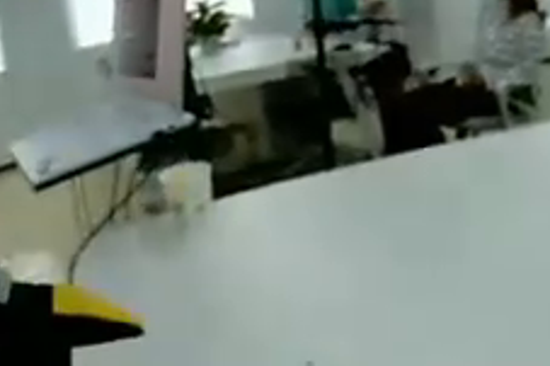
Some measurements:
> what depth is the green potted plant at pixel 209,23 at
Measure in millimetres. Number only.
2924
